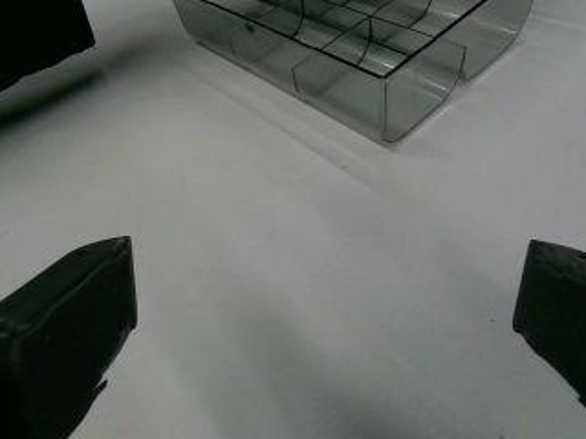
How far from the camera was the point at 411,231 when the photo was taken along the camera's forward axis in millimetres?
170

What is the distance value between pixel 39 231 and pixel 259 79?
6.08 inches

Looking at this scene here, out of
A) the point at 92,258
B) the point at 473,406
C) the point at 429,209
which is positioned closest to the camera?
the point at 92,258

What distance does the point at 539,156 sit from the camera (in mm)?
179

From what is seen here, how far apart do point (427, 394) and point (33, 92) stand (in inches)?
12.96

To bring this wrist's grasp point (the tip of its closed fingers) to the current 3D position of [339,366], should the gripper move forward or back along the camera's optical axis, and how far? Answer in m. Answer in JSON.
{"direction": "forward", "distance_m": 0.032}

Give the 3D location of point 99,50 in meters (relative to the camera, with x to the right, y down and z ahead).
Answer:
(-0.154, -0.135, 0.311)

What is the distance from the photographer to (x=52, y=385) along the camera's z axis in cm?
6.2

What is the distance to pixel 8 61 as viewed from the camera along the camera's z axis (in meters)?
0.25

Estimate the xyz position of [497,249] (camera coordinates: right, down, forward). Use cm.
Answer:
(8.0, 1.2, 15.8)

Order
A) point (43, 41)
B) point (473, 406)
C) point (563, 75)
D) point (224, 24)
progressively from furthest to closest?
point (43, 41) > point (224, 24) > point (563, 75) > point (473, 406)

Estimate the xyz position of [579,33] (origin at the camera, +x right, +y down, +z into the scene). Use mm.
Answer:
(156, -101, 219)

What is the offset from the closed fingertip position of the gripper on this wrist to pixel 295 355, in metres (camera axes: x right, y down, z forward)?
(-0.005, 0.045, 0.037)

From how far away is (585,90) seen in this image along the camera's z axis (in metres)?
0.20

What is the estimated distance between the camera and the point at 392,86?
16.6 cm

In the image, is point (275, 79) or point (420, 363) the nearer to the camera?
point (420, 363)

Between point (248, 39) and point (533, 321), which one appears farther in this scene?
point (248, 39)

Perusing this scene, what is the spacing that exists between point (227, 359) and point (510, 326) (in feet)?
0.34

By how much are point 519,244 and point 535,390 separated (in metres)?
0.06

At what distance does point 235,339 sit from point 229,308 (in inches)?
0.54

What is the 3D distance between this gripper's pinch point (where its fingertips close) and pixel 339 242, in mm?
63

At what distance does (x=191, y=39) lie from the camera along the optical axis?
29.2 centimetres

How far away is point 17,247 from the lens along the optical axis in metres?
0.21

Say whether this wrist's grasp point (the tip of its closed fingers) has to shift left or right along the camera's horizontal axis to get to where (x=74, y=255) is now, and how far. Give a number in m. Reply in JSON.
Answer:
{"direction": "left", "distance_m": 0.050}

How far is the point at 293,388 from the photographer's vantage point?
14.3 cm

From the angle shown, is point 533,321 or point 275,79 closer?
point 533,321

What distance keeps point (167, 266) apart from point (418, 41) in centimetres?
19.2
